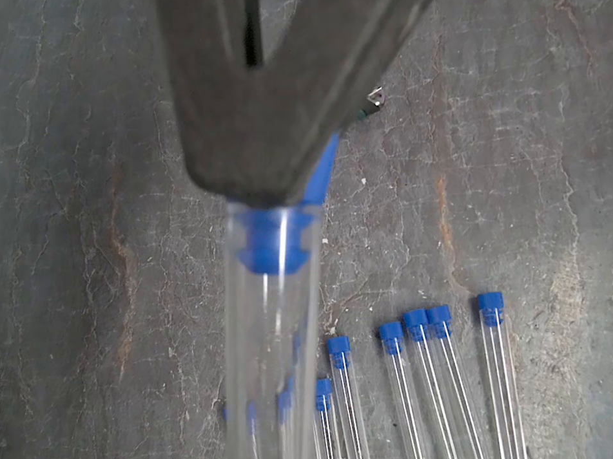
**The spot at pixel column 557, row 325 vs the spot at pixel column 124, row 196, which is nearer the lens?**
The spot at pixel column 557, row 325.

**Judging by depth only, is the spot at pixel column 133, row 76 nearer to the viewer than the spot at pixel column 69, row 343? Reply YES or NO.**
NO.

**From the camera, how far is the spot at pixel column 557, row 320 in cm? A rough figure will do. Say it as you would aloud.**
Thirty-one centimetres.

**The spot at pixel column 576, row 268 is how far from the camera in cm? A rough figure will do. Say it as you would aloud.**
Thirty-two centimetres.

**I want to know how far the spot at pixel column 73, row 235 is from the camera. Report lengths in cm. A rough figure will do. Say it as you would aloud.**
Thirty-five centimetres.

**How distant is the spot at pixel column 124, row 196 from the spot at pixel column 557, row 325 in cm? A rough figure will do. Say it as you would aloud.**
Thirty-four centimetres.

